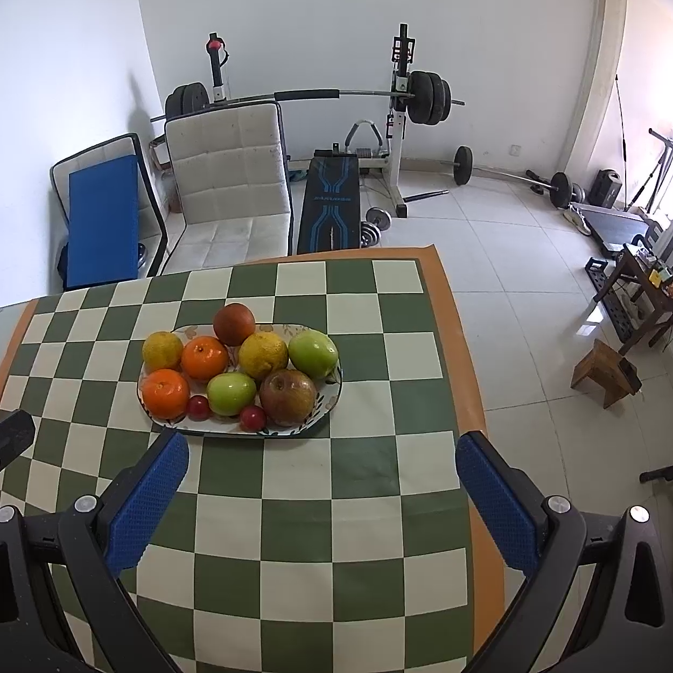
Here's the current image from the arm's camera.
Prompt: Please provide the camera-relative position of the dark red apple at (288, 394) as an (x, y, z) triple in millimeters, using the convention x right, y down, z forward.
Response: [-33, 60, 348]

